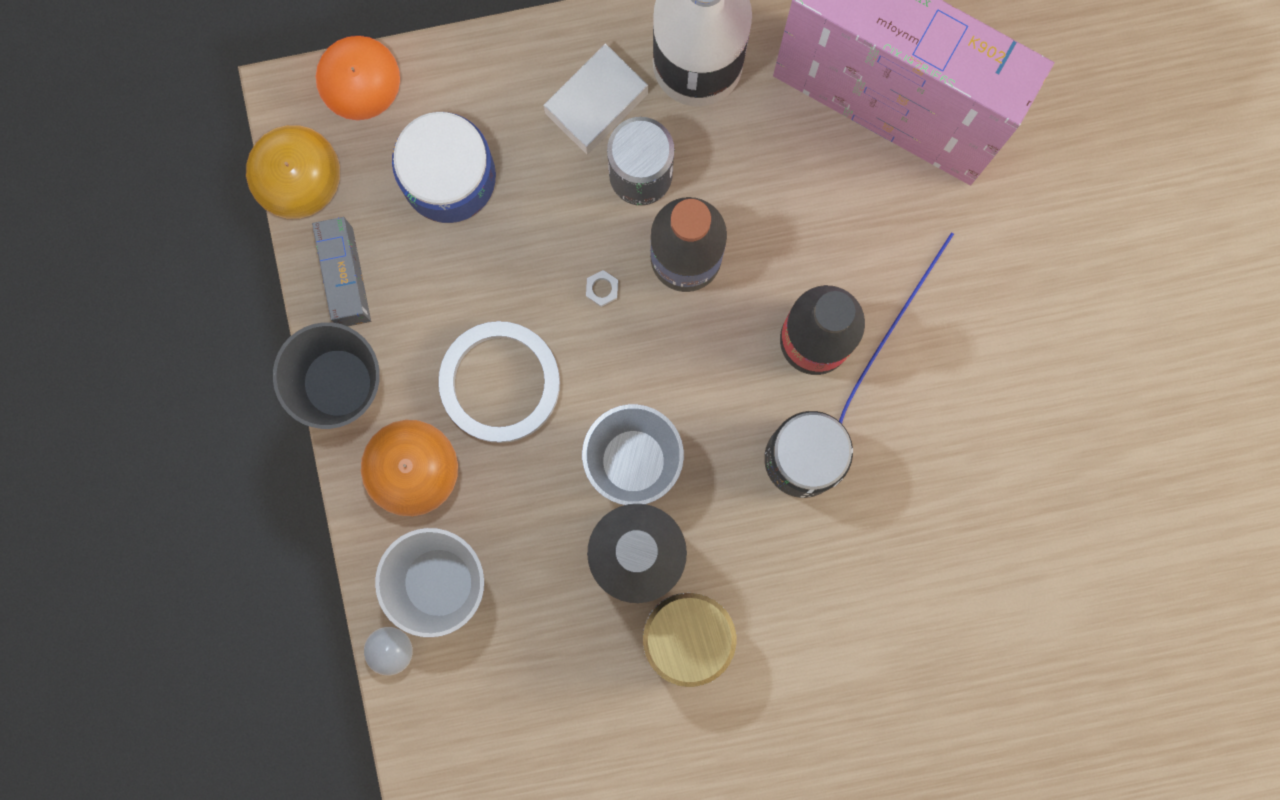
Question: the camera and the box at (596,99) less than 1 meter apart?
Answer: no

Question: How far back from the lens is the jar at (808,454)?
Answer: approximately 2.11 meters

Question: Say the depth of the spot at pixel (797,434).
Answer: approximately 2.11 meters

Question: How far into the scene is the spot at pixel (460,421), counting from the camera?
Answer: approximately 2.23 meters

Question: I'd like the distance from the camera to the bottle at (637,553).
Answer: approximately 1.95 meters

